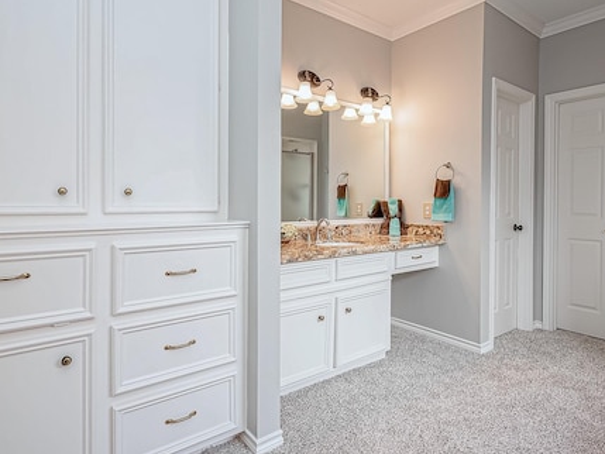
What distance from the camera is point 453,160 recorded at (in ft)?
9.80

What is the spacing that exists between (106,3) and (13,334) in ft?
4.13

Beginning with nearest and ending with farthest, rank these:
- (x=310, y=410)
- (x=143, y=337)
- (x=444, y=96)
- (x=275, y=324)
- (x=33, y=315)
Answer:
(x=33, y=315), (x=143, y=337), (x=275, y=324), (x=310, y=410), (x=444, y=96)

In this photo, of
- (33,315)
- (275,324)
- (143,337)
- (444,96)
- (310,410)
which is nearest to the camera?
(33,315)

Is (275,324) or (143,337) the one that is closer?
(143,337)

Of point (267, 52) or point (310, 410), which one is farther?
point (310, 410)

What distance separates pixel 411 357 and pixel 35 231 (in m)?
2.49

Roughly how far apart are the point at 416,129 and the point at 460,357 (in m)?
1.82

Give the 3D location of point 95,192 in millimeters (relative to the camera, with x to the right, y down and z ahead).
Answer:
(-809, -137, 1411)

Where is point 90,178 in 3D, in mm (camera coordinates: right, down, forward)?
(-819, -190, 1396)

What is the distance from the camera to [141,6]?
1462 mm

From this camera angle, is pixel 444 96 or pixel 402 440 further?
pixel 444 96

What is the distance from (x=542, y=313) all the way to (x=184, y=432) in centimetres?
325

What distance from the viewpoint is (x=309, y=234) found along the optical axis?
9.50 ft

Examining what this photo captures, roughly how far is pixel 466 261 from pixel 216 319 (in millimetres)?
2079

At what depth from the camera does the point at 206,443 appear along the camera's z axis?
66.8 inches

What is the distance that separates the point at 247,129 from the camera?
164 centimetres

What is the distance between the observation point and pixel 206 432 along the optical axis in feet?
5.50

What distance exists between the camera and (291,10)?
105 inches

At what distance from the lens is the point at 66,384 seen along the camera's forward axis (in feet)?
4.37

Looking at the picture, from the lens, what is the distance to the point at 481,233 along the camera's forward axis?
2877mm

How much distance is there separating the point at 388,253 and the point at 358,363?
2.51ft

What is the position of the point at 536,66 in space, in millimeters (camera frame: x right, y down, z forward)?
(2047, -1419, 3347)
